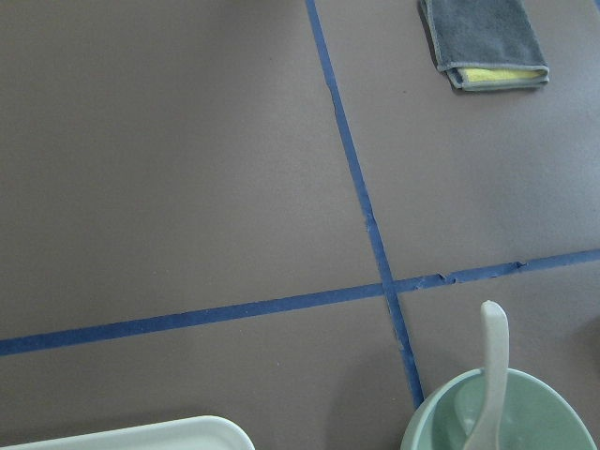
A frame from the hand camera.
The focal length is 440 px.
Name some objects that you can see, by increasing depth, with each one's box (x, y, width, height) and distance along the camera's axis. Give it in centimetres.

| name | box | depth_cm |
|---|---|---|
| white spoon | [463, 301, 46, 149] | 28.5 |
| light green cup | [400, 368, 197, 82] | 29.3 |
| folded gray cloth | [420, 0, 128, 91] | 45.8 |

